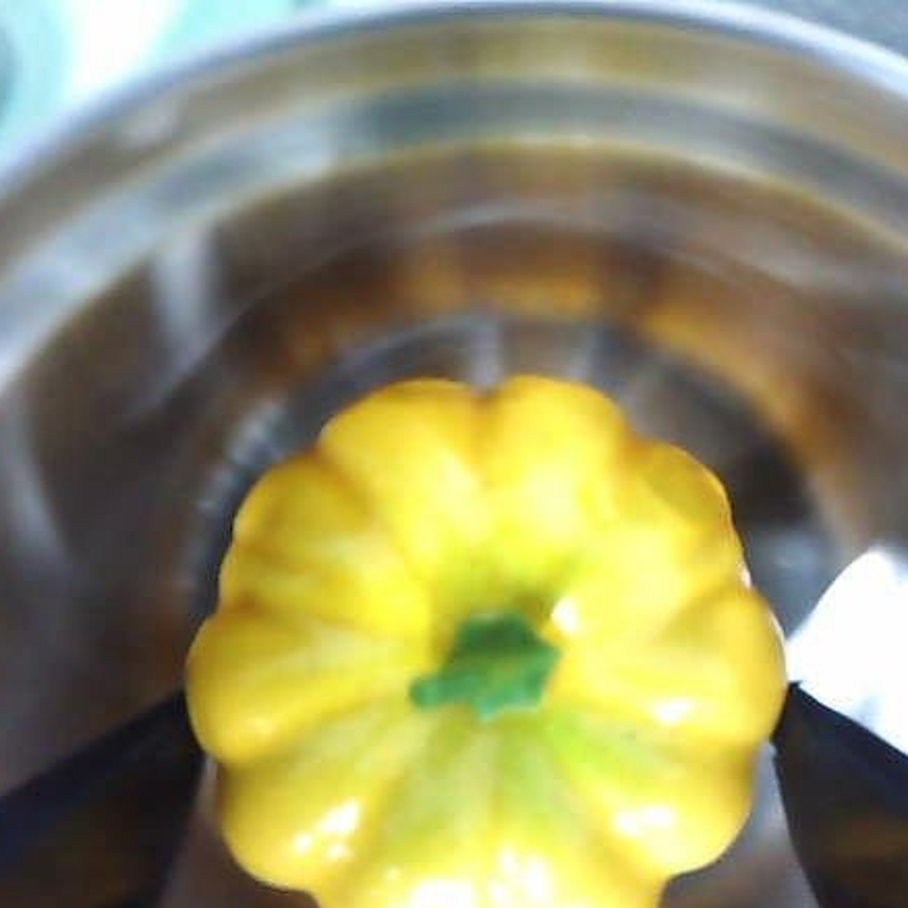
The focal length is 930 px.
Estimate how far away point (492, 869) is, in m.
0.094
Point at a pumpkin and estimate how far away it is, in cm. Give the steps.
Location: (486, 668)
Endpoints: (189, 677), (782, 671)
Size in the image = sqrt((782 - 189)^2 + (677 - 671)^2) = 593 px
True size: about 6.5 cm
Distance = focal length * true size / size in the image = 930 * 6.5 / 593 = 10.2 cm
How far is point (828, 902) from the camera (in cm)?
10.6
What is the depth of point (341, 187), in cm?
12.9
